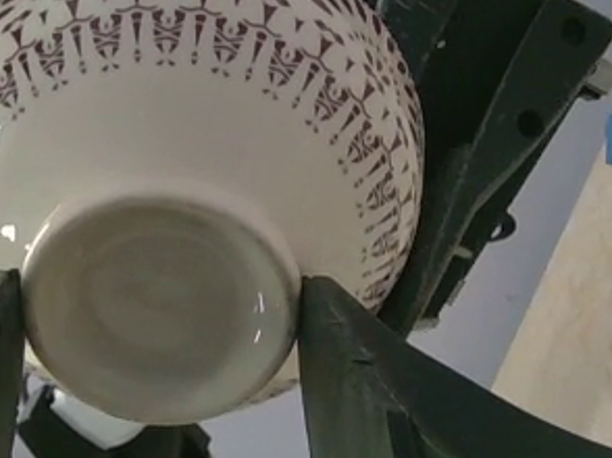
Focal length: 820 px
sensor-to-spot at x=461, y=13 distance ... 24.2 centimeters
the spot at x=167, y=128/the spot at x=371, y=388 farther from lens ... the spot at x=167, y=128
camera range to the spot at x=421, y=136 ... 17.6 centimeters
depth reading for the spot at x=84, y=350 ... 13.8 centimeters
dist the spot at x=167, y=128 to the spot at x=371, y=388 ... 6.0 centimeters
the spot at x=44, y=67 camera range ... 13.9 centimeters
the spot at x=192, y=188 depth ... 13.0 centimeters
